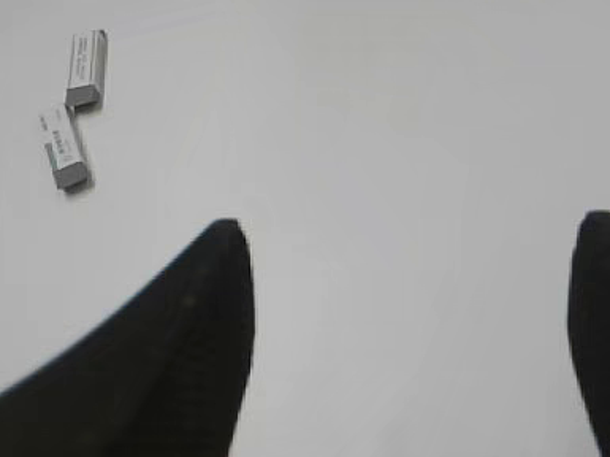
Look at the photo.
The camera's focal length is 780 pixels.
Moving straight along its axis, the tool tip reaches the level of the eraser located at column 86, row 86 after 0.310 meters.
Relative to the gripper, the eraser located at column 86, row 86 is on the left.
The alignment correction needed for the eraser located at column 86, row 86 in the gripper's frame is 0.178 meters to the left and 0.094 meters down.
